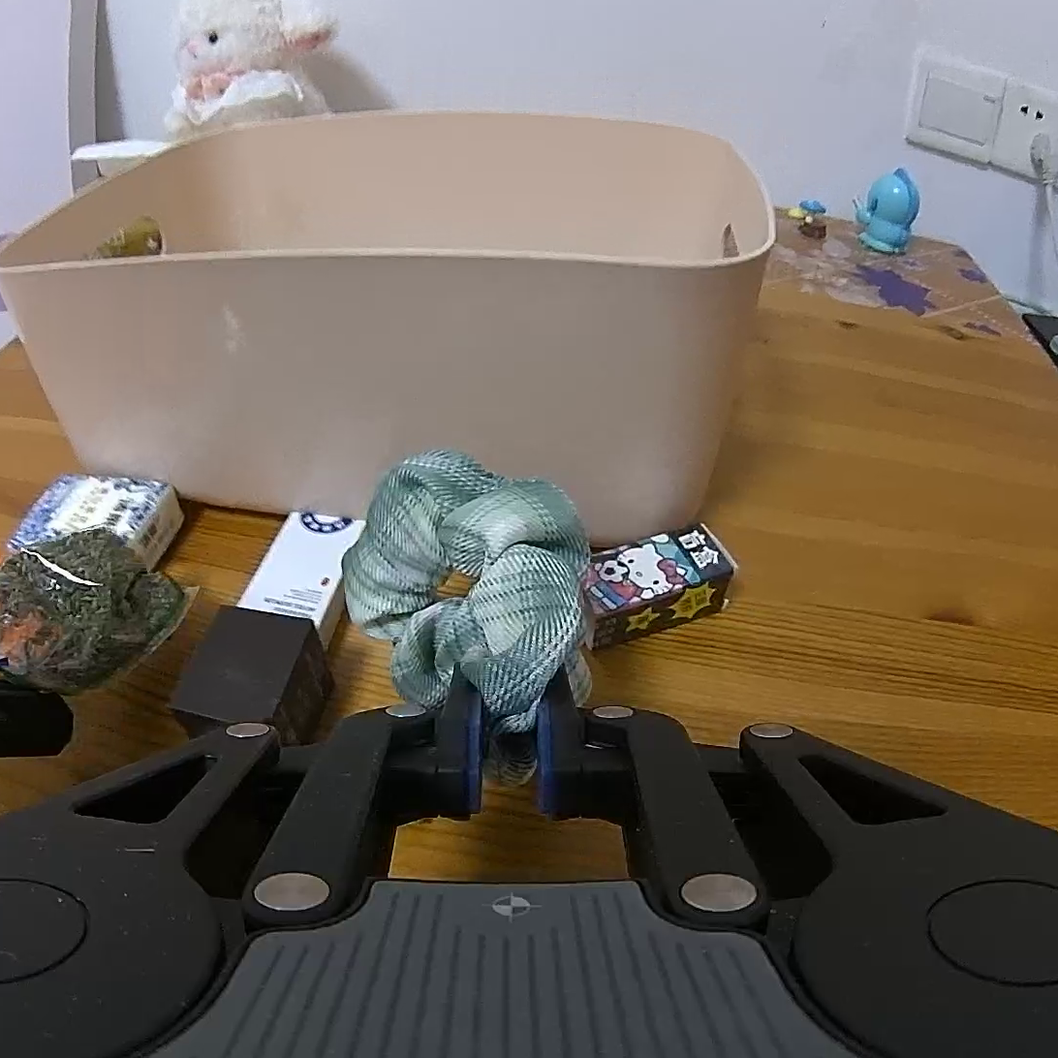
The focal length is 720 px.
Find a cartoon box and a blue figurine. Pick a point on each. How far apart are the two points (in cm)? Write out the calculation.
Cartoon box: at (668, 579), depth ≈ 22.1 cm
Blue figurine: at (888, 212), depth ≈ 48.6 cm
Gap across the image ≈ 36.3 cm
Depth gap = 48.6 - 22.1 = 26.5 cm
Straight-line distance = sqrt(gap across the image^2 + depth gap^2) = sqrt(36.3^2 + 26.5^2) = 44.9 cm
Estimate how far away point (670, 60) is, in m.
0.51
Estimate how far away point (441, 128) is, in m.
0.34
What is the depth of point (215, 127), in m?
0.48
